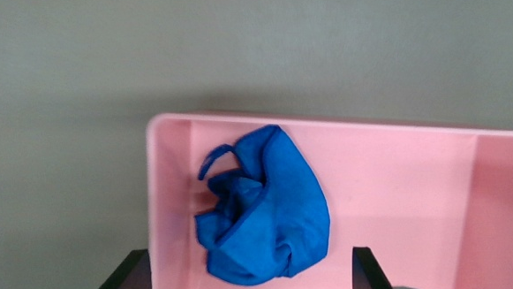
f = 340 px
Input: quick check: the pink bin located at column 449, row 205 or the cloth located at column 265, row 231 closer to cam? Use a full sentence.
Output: Between the pink bin located at column 449, row 205 and the cloth located at column 265, row 231, the lens is nearest to the cloth.
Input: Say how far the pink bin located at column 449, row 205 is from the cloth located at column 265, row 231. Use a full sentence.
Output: The pink bin located at column 449, row 205 and the cloth located at column 265, row 231 are 20.5 cm apart.
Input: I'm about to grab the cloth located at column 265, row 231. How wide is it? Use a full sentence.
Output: Measured across, the cloth located at column 265, row 231 comes to 13.3 cm.
